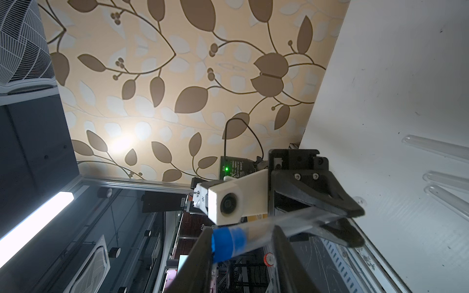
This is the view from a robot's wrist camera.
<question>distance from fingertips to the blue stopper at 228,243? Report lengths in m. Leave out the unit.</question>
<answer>0.007</answer>
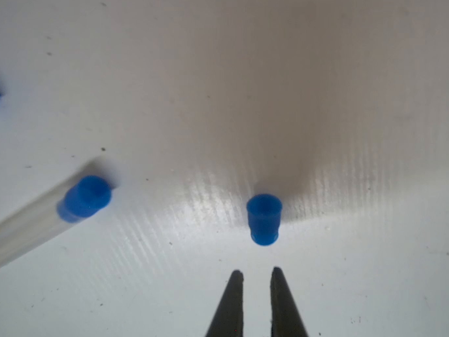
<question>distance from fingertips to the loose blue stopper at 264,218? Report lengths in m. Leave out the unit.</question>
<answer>0.027</answer>
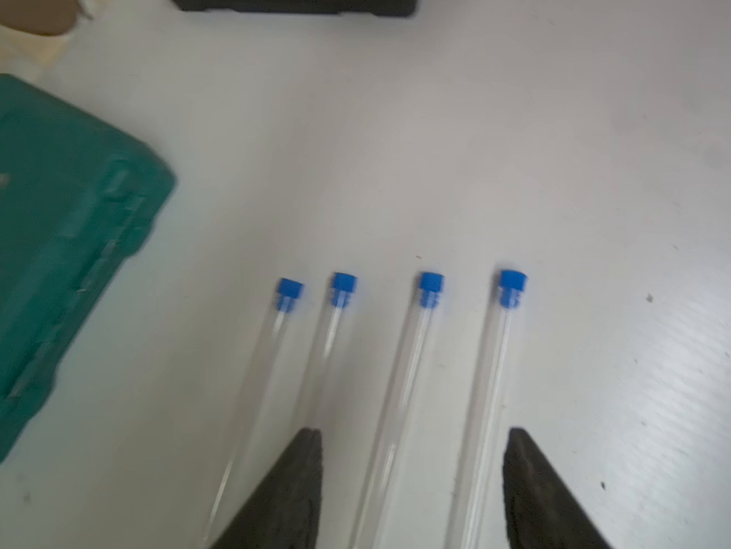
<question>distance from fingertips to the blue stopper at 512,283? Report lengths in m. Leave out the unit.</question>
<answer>0.155</answer>
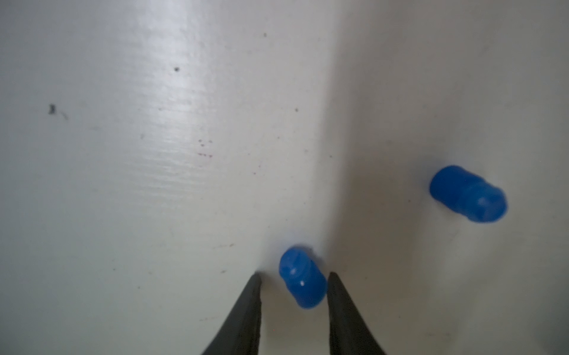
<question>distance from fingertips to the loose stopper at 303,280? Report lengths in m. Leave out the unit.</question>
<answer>0.023</answer>
